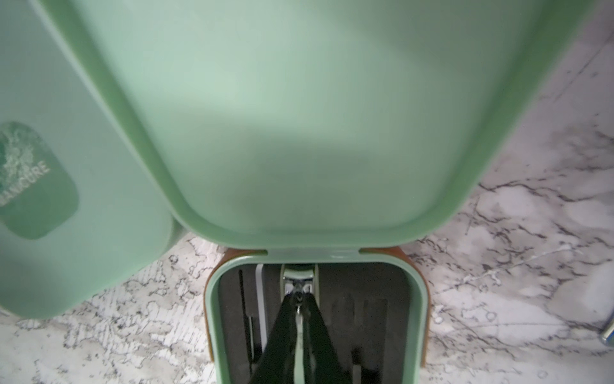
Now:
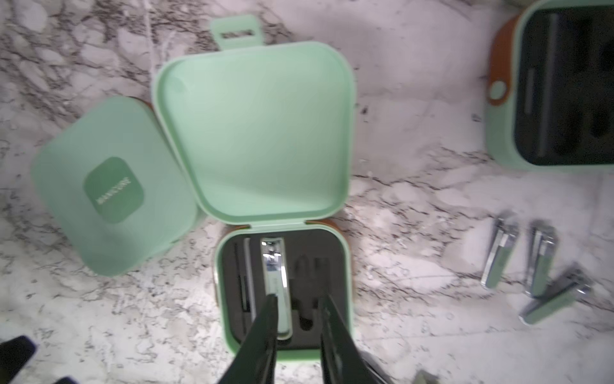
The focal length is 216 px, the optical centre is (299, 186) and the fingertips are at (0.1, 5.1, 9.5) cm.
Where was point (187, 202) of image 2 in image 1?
[155, 209]
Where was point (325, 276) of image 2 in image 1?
[377, 323]
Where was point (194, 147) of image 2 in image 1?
[157, 115]
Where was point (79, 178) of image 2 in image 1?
out of view
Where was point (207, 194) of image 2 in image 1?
[188, 195]
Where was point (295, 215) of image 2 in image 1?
[341, 239]
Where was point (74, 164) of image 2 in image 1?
out of view
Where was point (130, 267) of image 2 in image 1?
[63, 309]
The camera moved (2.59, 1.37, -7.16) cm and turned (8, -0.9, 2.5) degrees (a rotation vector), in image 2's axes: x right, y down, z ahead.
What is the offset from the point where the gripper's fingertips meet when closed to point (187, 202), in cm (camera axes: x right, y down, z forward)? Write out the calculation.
Same point in image 1: (155, 209)
Lens distortion: small
Corrected for the turn = (155, 209) rotated by (-8, 0.9, -2.5) degrees = (158, 246)
Shift in y = 246 − 202 = 44 px
Pixels from centre = 246 − 186 = 60 px
Depth = (focal length × move down − pixels from centre × move ahead) ÷ shift = (216 × 1.37 − 60 × (-7.16)) ÷ 44 = (295.92 − (-429.6)) ÷ 44 = 725.52 ÷ 44 = 16.5 cm
Right of the camera = (x − centre x) × depth ÷ focal length = (187 − 299) × 16.5 ÷ 216 = -8.6 cm
Down from the camera = (y − centre y) × depth ÷ focal length = (202 − 186) × 16.5 ÷ 216 = 1.2 cm
Offset = (right, down, depth) − fingertips = (-8.6, 1.2, 16.5) − (0.1, 5.1, 9.5) = (-8.7, -3.9, 7.0) cm
Would closing now pinch that exact spot? no
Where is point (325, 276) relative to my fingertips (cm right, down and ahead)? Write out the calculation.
Same point in image 1: (377, 323)
Lens distortion: small
Corrected for the turn = (377, 323) rotated by (-8, 0.9, -2.5) degrees = (397, 367)
Shift in y = 367 − 276 = 91 px
Pixels from centre = 367 − 186 = 181 px
Depth = (focal length × move down − pixels from centre × move ahead) ÷ shift = (216 × 1.37 − 181 × (-7.16)) ÷ 91 = (295.92 − (-1295.96)) ÷ 91 = 1591.88 ÷ 91 = 17.5 cm
Right of the camera ≈ 2.1 cm
Down from the camera ≈ 6.8 cm
Offset = (right, down, depth) − fingertips = (2.1, 6.8, 17.5) − (0.1, 5.1, 9.5) = (2.0, 1.7, 8.0) cm
Would closing now pinch that exact spot? no
